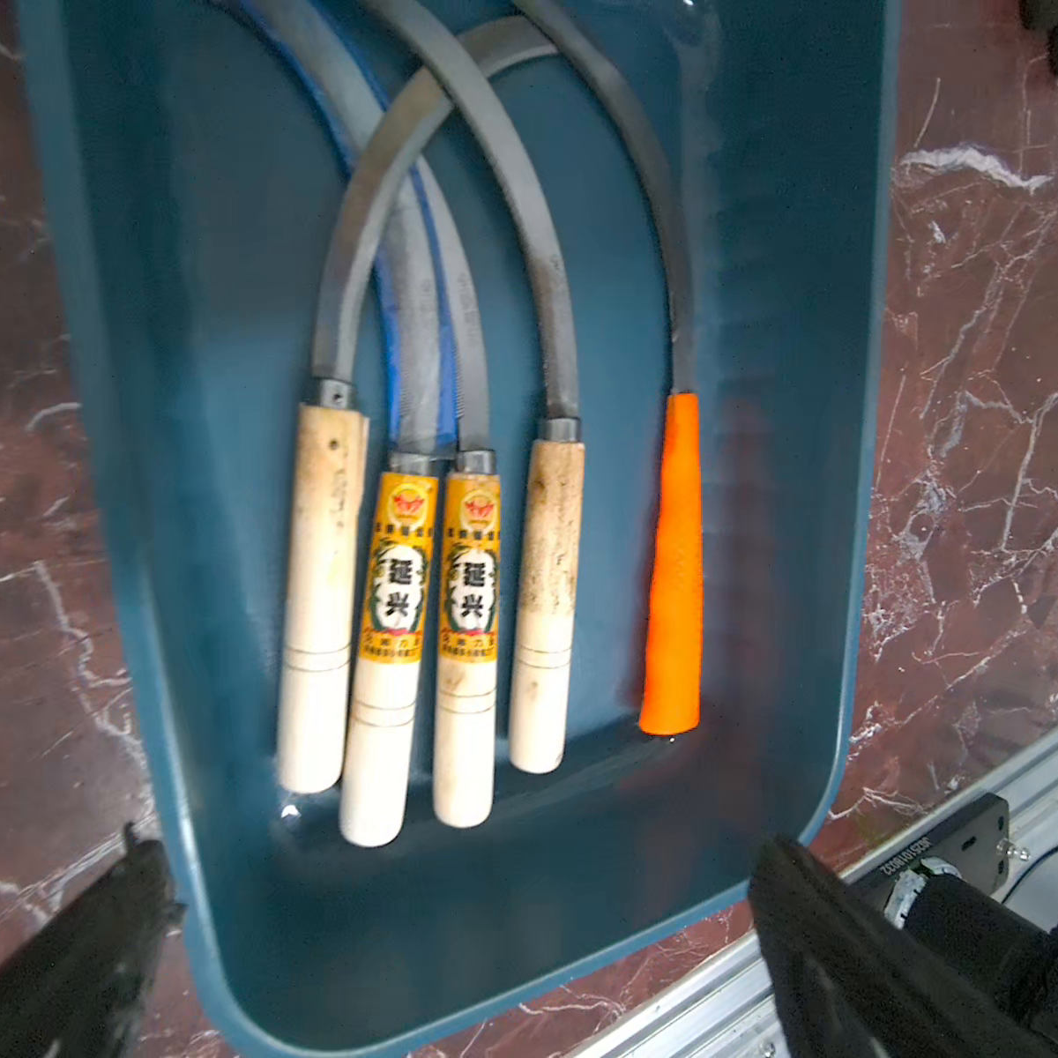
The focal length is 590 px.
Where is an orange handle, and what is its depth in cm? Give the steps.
Location: (679, 553)
Opposite edges: (668, 734), (689, 393)
Apparent size = √((689 − 668)² + (734 − 393)²) = 342 px
Real size ≈ 14.5 cm
Depth = focal length × real size / apparent size = 590 × 14.5 / 342 = 25.0 cm
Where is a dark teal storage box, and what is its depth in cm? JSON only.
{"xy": [350, 949], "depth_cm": 20.6}
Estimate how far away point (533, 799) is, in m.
0.264
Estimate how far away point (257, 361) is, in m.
0.201
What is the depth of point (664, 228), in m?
0.252
